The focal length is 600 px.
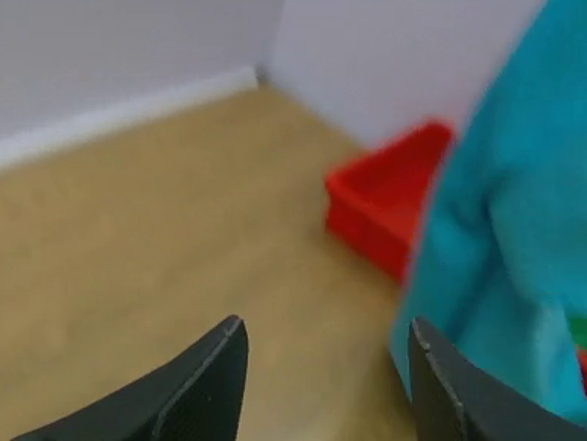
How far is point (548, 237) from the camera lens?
12.52 inches

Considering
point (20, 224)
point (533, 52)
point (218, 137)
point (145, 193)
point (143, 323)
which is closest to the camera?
point (533, 52)

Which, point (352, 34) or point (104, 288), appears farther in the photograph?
point (352, 34)

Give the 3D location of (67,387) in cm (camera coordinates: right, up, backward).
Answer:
(-18.8, -14.0, -50.8)

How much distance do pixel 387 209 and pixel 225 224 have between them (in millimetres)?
223

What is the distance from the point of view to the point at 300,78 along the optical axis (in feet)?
3.383

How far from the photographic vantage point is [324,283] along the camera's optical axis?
0.670m

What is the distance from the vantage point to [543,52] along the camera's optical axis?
0.974 feet

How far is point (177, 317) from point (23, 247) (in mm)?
168

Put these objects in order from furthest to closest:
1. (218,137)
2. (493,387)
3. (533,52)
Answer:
1. (218,137)
2. (533,52)
3. (493,387)

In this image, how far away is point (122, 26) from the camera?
0.789m

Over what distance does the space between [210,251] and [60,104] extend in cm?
29.4

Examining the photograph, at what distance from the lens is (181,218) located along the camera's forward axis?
695 millimetres

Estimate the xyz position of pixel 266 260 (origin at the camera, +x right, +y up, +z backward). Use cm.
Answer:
(-2.9, -4.6, -67.4)

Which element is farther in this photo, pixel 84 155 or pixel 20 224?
pixel 84 155

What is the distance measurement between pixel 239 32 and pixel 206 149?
265 millimetres

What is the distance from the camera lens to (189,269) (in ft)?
2.090

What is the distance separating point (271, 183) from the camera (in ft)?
2.568

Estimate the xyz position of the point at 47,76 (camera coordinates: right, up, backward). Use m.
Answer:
(-0.292, 0.171, -0.748)

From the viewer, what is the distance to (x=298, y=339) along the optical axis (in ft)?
1.970

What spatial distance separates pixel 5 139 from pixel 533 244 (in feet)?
2.047

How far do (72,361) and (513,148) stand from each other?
408 millimetres

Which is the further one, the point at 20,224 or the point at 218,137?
the point at 218,137
